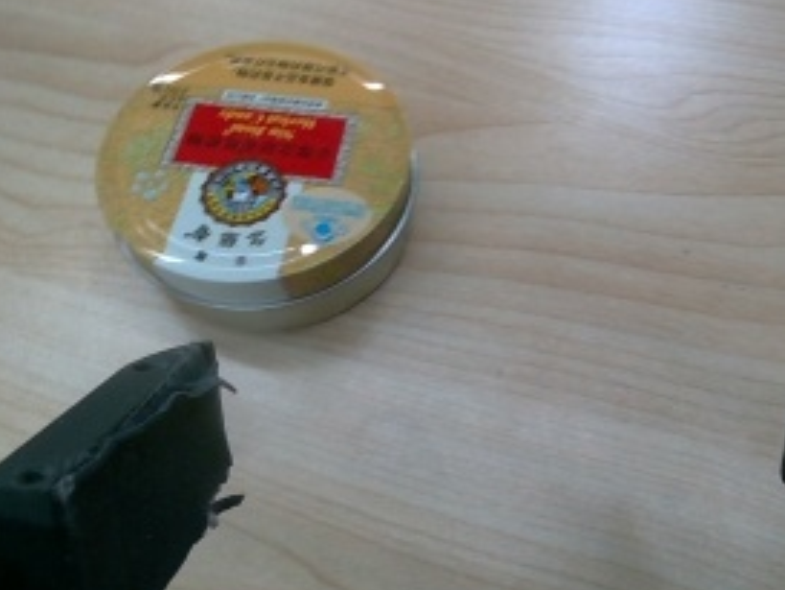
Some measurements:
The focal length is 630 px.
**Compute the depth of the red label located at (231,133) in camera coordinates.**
14 cm

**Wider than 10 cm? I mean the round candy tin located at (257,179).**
no

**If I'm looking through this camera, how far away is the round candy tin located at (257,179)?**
14 cm

